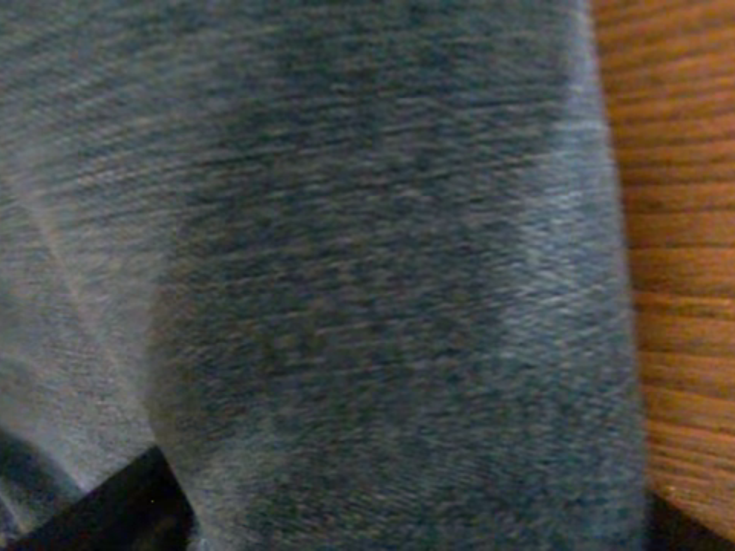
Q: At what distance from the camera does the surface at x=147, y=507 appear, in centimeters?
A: That's 7.2 cm.
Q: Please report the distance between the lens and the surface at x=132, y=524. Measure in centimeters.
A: The depth is 6.8 cm.
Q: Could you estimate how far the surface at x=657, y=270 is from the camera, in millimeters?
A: 84 mm.
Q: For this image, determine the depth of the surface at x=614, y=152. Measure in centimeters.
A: 8.5 cm from the camera.
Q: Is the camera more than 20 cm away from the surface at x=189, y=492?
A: No
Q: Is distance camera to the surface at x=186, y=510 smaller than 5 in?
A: Yes
